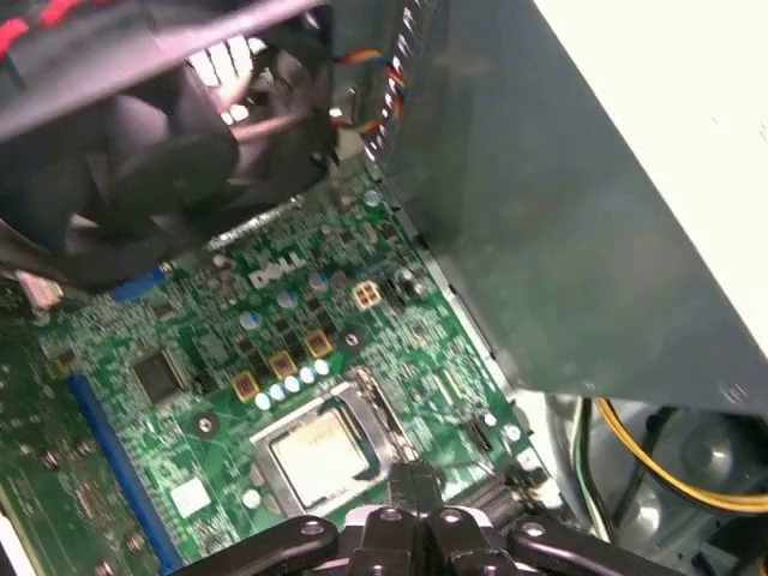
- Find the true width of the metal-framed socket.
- 2.3 in
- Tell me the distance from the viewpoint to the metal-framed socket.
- 8.6 in
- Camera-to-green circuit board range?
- 8.2 in
